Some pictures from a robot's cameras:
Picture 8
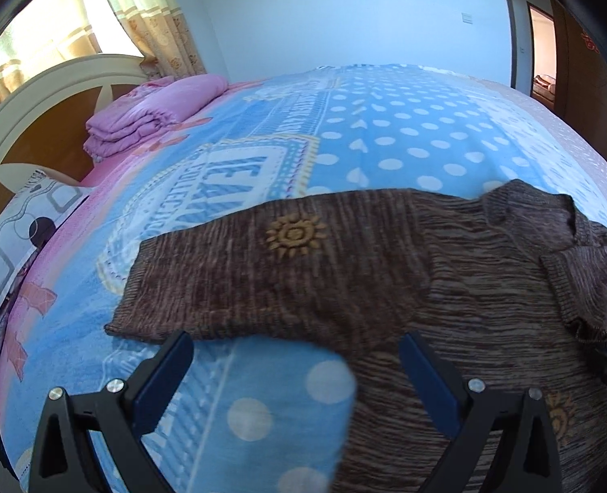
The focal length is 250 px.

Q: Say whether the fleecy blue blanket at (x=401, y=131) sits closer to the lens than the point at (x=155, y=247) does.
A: No
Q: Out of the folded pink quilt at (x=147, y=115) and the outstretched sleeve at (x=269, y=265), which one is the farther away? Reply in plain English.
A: Seen from the camera, of the folded pink quilt at (x=147, y=115) and the outstretched sleeve at (x=269, y=265) the further one is the folded pink quilt.
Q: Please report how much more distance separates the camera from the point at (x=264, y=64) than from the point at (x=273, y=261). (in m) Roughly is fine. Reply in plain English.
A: Seen from the camera, the point at (x=264, y=64) lies further off than the point at (x=273, y=261) by about 1.43 m.
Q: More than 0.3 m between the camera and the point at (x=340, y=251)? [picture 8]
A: No
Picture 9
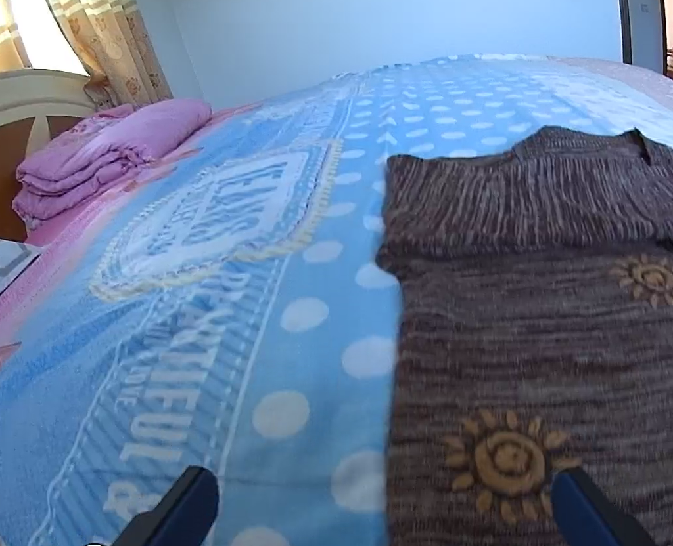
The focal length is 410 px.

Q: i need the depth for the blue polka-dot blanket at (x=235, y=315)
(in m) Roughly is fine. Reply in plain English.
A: The blue polka-dot blanket at (x=235, y=315) appears at a camera distance of 0.27 m.
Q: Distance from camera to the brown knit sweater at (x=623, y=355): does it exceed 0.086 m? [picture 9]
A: Yes
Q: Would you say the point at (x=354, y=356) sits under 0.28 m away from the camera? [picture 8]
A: Yes
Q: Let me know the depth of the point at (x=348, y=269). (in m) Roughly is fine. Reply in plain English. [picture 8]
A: The point at (x=348, y=269) has a depth from the camera of 0.19 m.
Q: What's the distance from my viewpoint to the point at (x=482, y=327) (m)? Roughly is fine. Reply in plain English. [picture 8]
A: The distance from the camera to the point at (x=482, y=327) is 0.13 m.
